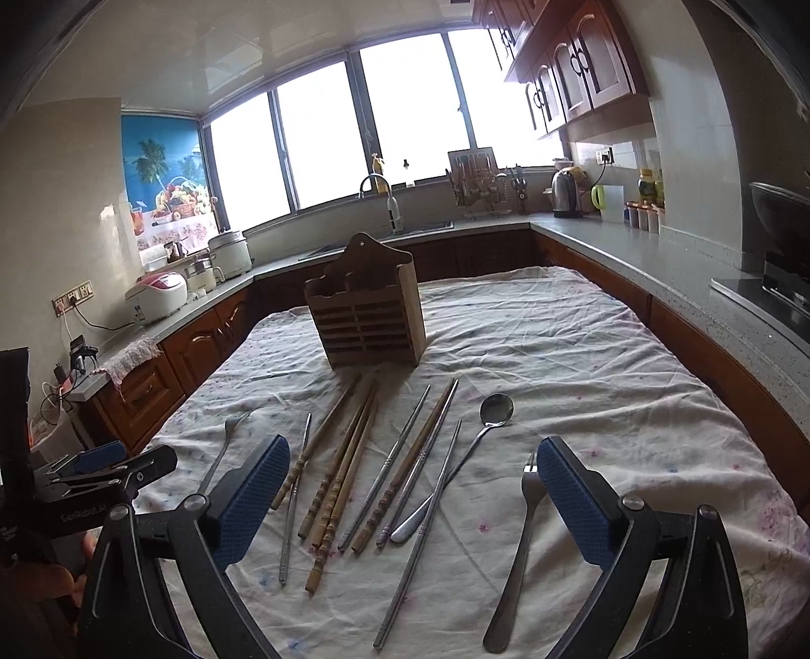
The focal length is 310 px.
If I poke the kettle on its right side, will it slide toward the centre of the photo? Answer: yes
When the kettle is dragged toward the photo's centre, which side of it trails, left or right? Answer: right
